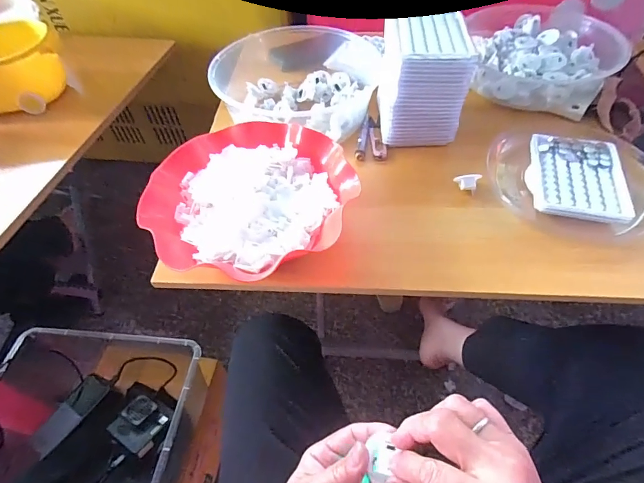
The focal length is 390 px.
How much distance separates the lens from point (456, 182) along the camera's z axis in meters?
0.487

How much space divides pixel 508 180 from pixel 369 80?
261 millimetres

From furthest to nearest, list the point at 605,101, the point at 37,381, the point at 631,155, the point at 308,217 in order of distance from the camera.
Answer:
the point at 37,381 > the point at 605,101 > the point at 631,155 > the point at 308,217

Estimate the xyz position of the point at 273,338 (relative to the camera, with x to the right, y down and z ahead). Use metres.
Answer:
(-0.069, 0.138, 0.549)

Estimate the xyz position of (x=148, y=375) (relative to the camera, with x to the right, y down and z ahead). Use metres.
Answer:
(-0.321, 0.248, 0.714)

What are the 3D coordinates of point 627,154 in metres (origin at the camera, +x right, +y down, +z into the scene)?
(0.376, -0.107, 0.475)

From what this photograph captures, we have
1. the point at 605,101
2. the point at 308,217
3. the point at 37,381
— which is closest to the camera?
the point at 308,217

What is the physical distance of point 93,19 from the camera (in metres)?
0.937

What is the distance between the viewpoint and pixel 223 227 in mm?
413

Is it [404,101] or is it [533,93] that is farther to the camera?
[533,93]

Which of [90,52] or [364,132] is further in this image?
[90,52]

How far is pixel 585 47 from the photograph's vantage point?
1.849 ft

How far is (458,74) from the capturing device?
1.521ft

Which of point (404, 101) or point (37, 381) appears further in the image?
point (37, 381)

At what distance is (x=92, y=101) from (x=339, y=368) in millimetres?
981

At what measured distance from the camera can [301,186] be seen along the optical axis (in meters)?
0.450

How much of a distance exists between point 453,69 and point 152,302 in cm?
88.4

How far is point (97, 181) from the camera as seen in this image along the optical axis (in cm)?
91.0

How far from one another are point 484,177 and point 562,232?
4.28 inches

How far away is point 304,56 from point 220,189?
35.1 cm

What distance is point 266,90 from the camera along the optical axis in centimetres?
62.1

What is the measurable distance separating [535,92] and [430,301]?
20.23 inches

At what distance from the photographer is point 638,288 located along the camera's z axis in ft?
1.358
